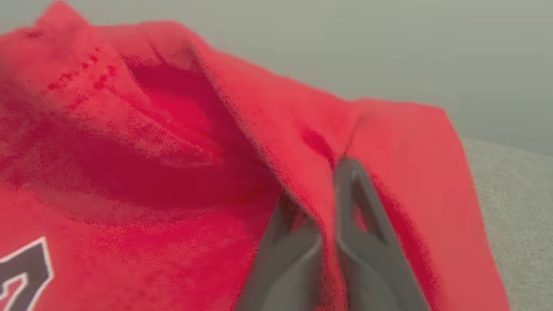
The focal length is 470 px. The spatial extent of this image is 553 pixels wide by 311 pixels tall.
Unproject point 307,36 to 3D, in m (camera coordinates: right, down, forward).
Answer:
(0.041, -0.153, 0.601)

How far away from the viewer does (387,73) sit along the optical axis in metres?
0.607

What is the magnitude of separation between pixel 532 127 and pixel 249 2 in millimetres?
406

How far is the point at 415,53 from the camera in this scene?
0.577 m

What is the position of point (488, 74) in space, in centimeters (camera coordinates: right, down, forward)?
(26.7, -10.2, 56.8)

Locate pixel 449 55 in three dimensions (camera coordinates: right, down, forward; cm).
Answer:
(21.5, -12.5, 56.6)

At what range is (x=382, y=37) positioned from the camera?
1.886 ft

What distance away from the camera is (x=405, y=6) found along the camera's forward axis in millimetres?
540

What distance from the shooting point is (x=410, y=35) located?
0.563m

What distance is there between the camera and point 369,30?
0.572 metres

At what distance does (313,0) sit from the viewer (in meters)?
0.568

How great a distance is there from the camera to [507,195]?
0.291 meters

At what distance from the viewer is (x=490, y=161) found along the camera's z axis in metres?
0.317
